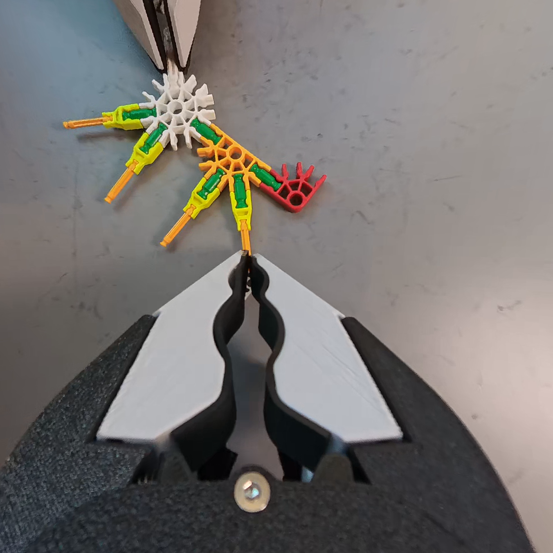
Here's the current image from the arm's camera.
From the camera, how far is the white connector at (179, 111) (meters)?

0.164 meters

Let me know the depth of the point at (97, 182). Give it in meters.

0.160 meters

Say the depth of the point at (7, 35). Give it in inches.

6.5 inches

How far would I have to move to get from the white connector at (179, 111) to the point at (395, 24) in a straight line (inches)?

4.8 inches

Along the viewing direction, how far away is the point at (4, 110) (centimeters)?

16.2 centimeters

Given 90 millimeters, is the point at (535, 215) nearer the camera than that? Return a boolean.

false

